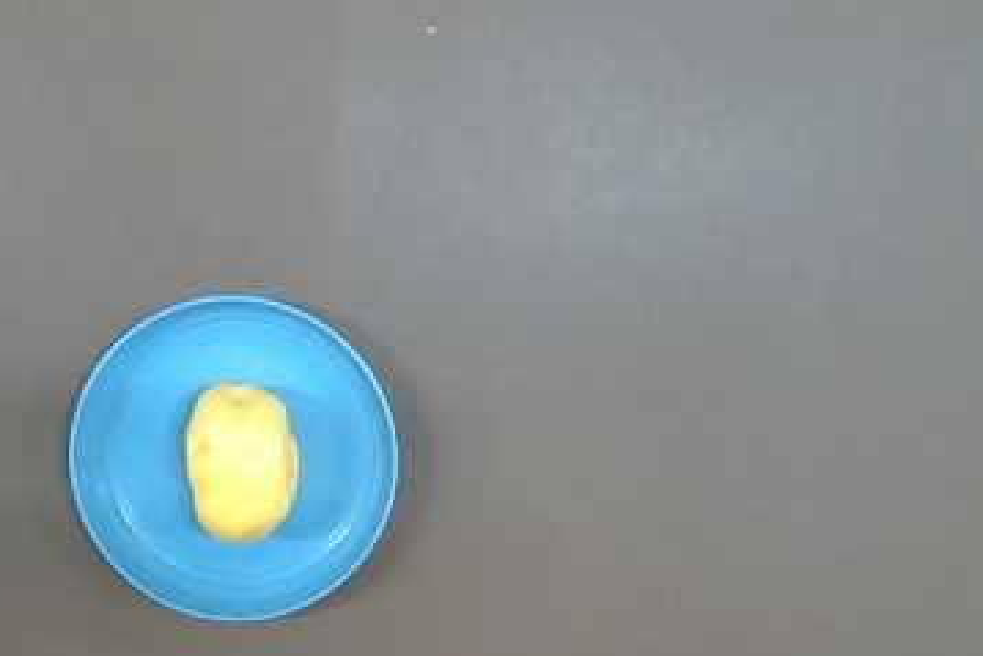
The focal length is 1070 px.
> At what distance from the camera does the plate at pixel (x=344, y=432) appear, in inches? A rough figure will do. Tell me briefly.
The plate at pixel (x=344, y=432) sits 26 in from the camera.
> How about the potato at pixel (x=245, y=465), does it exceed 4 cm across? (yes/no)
Yes.
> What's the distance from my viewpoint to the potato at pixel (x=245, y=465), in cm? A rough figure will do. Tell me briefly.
From the lens, the potato at pixel (x=245, y=465) is about 61 cm away.
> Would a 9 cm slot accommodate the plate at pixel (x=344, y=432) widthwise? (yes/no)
No.
